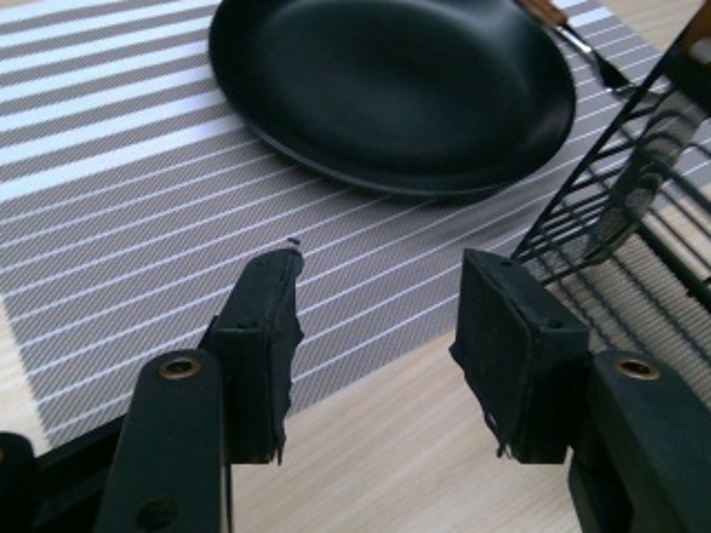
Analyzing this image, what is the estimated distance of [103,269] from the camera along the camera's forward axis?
212mm

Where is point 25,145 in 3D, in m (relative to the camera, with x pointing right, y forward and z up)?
(-0.170, 0.240, 0.062)

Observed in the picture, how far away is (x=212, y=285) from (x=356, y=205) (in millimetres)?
85

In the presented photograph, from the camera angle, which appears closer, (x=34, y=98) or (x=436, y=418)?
(x=436, y=418)

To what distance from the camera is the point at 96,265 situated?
213 millimetres

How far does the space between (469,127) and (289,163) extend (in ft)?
0.35

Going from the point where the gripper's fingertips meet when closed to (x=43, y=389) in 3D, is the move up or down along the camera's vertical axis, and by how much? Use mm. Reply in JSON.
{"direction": "down", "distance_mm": 42}

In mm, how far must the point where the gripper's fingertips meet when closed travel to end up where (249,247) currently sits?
130

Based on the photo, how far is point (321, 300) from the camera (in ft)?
0.73

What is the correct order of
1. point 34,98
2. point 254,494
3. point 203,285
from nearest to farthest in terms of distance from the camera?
point 254,494
point 203,285
point 34,98

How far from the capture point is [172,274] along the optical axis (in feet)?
0.71

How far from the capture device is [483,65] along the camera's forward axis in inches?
12.23

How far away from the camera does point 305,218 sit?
0.796 ft

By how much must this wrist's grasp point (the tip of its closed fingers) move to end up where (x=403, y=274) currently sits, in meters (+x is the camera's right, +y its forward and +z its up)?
(0.017, 0.124, 0.003)

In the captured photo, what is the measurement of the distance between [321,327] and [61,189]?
145 mm

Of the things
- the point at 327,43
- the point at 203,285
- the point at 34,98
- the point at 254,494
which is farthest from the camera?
the point at 327,43

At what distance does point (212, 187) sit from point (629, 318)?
8.89 inches

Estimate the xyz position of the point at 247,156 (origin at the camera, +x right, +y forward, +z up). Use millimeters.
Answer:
(-58, 257, 59)

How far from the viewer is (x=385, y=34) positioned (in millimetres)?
315

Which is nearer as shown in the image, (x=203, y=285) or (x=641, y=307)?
(x=203, y=285)

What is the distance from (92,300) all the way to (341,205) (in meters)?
0.13

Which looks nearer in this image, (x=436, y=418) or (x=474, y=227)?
(x=436, y=418)

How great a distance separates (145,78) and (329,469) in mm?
237

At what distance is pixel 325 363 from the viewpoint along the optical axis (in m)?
0.21

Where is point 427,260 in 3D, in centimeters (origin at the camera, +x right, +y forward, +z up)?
(3.6, 24.3, 0.3)

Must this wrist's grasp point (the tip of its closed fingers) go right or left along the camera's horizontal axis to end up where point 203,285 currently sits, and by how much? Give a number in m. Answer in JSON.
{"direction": "left", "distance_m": 0.075}

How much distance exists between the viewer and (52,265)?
0.687 feet
